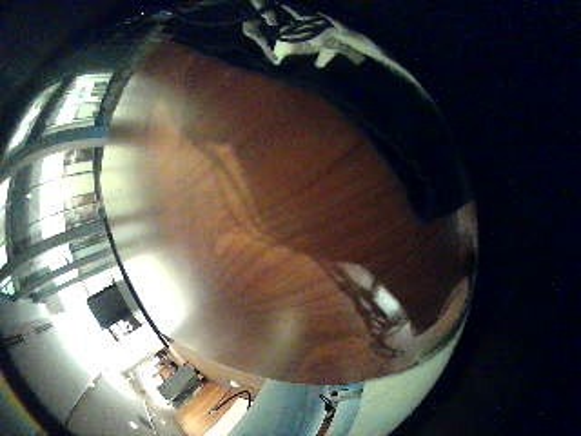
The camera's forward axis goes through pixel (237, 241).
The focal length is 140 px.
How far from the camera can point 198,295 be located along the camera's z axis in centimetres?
12.4

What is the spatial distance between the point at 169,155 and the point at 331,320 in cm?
16.1

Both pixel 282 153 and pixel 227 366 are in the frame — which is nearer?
pixel 282 153

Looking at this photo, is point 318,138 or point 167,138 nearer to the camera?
point 318,138

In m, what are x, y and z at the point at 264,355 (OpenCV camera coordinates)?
(0.026, 0.106, 0.102)

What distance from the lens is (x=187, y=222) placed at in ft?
0.330

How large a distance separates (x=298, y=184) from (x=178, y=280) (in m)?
0.141

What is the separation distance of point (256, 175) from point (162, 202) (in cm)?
9.4

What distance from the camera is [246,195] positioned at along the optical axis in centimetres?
6.8

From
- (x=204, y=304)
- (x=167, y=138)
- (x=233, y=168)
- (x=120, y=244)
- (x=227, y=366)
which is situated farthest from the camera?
(x=120, y=244)

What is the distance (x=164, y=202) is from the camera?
0.367 ft

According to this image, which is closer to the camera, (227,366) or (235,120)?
(235,120)

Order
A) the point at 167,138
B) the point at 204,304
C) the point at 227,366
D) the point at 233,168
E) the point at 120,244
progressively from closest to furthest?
1. the point at 233,168
2. the point at 167,138
3. the point at 204,304
4. the point at 227,366
5. the point at 120,244

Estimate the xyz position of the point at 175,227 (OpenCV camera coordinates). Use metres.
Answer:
(-0.053, -0.012, 0.113)

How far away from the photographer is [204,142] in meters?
0.072

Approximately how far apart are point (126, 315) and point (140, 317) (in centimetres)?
439.3

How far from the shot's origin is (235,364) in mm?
141

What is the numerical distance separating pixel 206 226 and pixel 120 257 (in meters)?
0.423

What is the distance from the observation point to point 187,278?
126mm

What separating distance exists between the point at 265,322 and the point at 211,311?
2.26 inches

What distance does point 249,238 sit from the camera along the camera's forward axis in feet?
0.246

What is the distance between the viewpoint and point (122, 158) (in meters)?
0.158

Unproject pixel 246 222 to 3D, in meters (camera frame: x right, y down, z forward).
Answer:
(0.005, -0.010, 0.073)
